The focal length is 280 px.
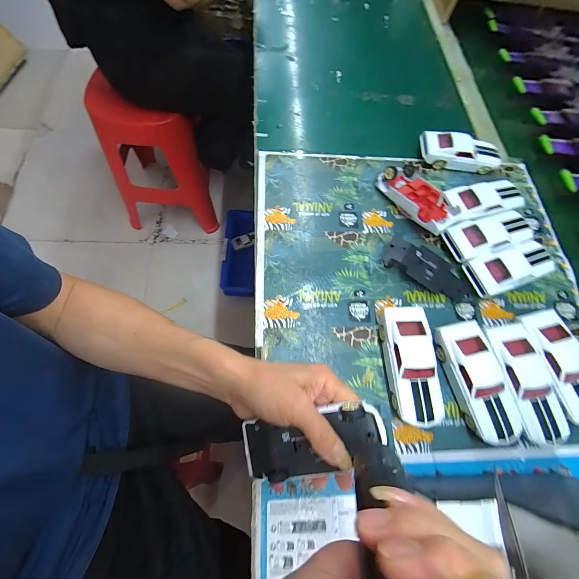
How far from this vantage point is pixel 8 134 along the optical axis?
1.322m

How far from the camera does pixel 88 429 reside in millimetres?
349

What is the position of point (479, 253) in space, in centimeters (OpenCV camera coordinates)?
(25.3, -4.8, 37.0)

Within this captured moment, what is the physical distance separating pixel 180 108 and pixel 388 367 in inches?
35.71

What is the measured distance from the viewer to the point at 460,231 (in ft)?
1.257

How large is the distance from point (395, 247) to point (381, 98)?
12.86 inches

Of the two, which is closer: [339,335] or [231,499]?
[339,335]

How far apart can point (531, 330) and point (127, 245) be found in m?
1.304

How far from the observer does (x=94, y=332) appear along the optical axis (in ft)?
1.001

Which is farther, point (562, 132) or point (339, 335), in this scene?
point (562, 132)

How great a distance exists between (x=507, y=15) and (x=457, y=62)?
0.527 ft

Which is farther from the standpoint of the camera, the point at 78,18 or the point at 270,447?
the point at 78,18

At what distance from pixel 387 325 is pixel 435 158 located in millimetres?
294

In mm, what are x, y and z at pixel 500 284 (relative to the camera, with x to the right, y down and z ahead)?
(268, -6, 353)

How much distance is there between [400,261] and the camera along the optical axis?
36.9cm

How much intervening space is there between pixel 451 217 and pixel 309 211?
198 mm

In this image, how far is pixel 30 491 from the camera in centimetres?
26.7

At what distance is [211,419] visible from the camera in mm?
507

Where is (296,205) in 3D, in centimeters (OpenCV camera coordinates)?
(1.1, -12.4, 41.3)

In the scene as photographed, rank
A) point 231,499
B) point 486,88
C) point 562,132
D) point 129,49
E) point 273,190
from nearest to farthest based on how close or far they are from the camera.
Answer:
point 273,190, point 562,132, point 486,88, point 129,49, point 231,499

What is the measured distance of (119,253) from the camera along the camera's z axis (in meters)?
1.155

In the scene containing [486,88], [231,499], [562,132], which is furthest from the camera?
[231,499]

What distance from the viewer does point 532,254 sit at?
14.89 inches
